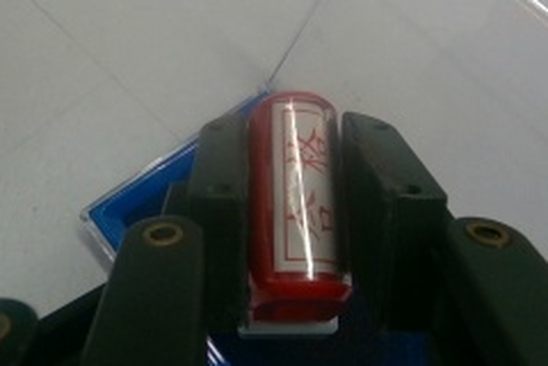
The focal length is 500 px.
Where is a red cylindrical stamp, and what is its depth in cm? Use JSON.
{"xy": [300, 287], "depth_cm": 8.5}
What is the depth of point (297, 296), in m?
0.086
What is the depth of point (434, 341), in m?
0.075
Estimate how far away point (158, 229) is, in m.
0.072
